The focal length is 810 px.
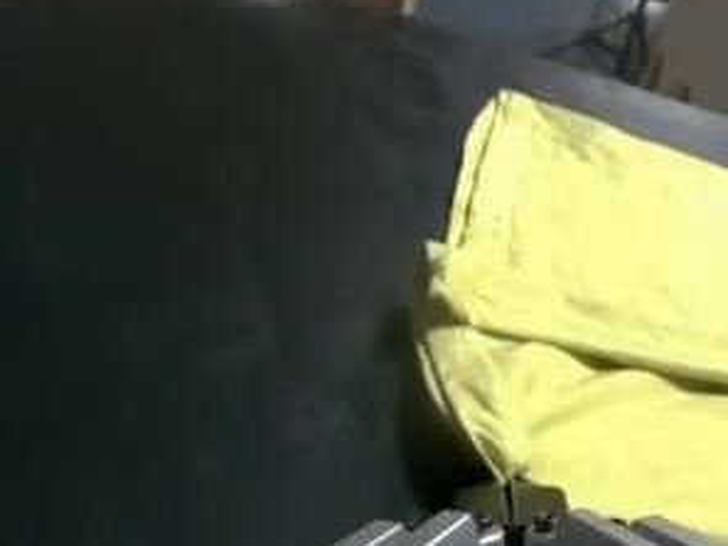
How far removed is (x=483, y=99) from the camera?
491 millimetres

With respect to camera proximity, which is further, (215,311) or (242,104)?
(242,104)

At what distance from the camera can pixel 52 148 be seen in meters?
0.348

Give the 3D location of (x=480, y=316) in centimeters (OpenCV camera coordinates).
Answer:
(4.3, 1.6, 28.9)

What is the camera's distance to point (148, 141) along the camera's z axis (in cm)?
36.8

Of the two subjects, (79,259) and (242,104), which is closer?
(79,259)

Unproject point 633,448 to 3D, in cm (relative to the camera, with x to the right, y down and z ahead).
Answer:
(8.8, 5.7, 25.2)

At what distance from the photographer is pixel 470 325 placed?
0.912ft

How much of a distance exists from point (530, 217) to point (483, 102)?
0.140 metres

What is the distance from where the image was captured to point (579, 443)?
257 millimetres

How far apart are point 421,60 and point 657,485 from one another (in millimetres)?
349

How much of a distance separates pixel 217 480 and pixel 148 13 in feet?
1.165

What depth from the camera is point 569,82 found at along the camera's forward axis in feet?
1.800

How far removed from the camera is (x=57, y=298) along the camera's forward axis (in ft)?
0.884

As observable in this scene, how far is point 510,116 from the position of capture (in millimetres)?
452

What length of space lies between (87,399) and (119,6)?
12.93 inches

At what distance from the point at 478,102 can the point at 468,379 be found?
27.8 cm

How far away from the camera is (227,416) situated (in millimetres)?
238

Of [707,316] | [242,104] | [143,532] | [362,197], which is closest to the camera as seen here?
[143,532]

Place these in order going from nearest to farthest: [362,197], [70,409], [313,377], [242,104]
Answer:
1. [70,409]
2. [313,377]
3. [362,197]
4. [242,104]

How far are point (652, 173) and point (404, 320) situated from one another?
21.5cm

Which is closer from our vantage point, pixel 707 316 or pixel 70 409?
pixel 70 409

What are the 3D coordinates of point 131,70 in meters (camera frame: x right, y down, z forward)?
(-0.114, -0.101, 0.425)
